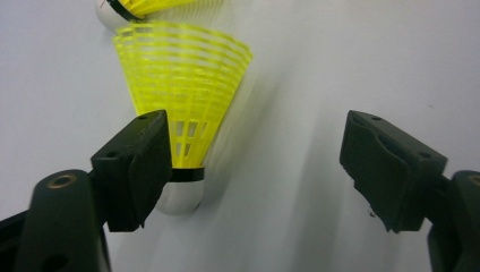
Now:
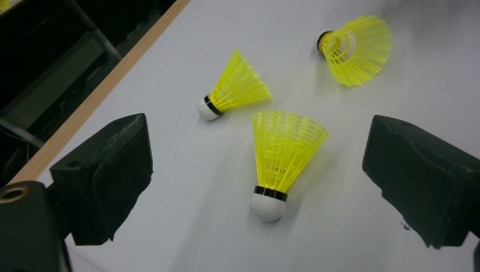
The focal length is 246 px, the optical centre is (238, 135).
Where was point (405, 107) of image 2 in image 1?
[452, 19]
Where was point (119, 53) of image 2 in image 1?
out of view
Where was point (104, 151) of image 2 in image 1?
on the gripper
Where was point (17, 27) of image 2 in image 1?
out of view
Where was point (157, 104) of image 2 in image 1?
[35, 0]
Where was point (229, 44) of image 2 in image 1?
out of view
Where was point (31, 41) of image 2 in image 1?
out of view
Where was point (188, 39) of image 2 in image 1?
out of view
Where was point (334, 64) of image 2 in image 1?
out of view
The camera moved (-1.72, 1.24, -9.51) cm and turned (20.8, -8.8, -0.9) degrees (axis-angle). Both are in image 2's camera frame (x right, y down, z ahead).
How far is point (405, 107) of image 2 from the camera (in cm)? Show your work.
Match in image 1: (452, 19)
Lens distortion: small
With the camera's turn undone = (452, 19) rotated by (-20.8, 8.8, 0.9) degrees = (502, 110)
Parallax in x = 502 − 405 = 97 px
Pixels from centre = 502 − 238 = 264 px
Depth = (focal length × move right − pixels from centre × move ahead) ÷ parallax = (246 × (-1.72) − 264 × (-9.51)) ÷ 97 = (-423.12 − (-2510.64)) ÷ 97 = 2087.52 ÷ 97 = 21.5 cm
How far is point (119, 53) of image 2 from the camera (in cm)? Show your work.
Match in image 1: out of view, so can't triangulate
Depth by eye ≈ 173.6 cm
